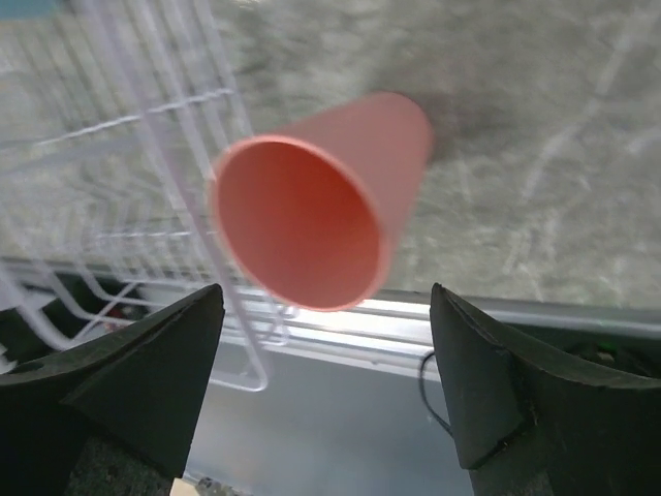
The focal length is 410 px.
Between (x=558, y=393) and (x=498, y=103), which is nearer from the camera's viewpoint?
(x=558, y=393)

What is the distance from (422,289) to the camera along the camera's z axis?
0.327 m

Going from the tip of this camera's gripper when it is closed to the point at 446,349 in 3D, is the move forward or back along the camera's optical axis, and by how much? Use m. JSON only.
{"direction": "back", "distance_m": 0.026}

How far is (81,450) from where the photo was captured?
6.9 centimetres

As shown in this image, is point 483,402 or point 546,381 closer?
point 546,381

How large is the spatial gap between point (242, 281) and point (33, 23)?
0.967 ft

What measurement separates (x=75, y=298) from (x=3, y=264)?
0.850 ft

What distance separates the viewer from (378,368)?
40.0cm

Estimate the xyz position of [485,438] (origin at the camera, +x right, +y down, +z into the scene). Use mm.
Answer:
(33, 43, 91)

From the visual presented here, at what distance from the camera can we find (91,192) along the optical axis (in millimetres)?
454

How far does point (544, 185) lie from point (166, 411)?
0.235m

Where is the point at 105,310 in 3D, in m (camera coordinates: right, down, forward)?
(-0.313, 0.087, 0.541)

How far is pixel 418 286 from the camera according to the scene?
32.7 centimetres

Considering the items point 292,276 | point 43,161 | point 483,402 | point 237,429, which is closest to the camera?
point 483,402

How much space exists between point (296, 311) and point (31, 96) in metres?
0.348

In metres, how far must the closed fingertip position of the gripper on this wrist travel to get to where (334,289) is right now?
0.046

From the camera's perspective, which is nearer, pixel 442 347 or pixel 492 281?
pixel 442 347

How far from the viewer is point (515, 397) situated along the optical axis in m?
0.074

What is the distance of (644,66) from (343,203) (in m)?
0.167

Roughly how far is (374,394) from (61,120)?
1.405 feet

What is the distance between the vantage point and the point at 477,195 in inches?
10.49

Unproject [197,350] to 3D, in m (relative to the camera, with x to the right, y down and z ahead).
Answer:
(-0.042, 0.032, 0.122)

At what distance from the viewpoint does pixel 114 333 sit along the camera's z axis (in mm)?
95

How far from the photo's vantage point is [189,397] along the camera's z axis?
116 mm

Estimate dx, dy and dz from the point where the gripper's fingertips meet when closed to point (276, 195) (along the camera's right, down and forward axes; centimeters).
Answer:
(-2.7, -4.4, 6.2)

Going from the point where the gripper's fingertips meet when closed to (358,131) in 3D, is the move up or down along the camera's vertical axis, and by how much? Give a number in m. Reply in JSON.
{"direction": "up", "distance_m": 0.067}

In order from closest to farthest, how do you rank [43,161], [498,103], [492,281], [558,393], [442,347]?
1. [558,393]
2. [442,347]
3. [498,103]
4. [492,281]
5. [43,161]
